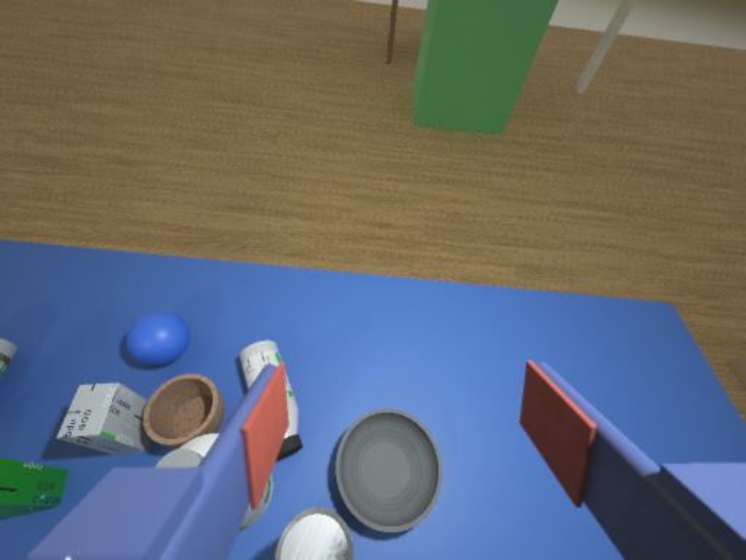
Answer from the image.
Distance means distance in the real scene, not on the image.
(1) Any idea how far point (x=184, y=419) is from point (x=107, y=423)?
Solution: Approximately 0.09 m.
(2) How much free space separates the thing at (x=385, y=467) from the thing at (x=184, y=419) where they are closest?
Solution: Approximately 0.13 m.
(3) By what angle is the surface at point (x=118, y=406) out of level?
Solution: Approximately 89 deg.
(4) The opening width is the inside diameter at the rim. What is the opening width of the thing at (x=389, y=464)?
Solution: Approximately 0.10 m.
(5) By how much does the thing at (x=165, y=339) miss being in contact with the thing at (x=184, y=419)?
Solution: Approximately 0.04 m.
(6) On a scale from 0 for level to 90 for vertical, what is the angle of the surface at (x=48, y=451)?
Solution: Approximately 0 deg.
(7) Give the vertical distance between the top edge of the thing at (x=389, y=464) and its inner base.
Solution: Approximately 0.04 m.
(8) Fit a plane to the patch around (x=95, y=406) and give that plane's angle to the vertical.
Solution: Approximately 90 deg.
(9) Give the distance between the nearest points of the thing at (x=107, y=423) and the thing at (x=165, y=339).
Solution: Approximately 0.04 m.
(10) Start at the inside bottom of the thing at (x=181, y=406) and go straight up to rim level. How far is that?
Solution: Approximately 0.05 m.
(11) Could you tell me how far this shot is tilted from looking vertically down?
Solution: Approximately 37 deg.
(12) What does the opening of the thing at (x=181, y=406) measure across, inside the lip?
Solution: Approximately 0.06 m.
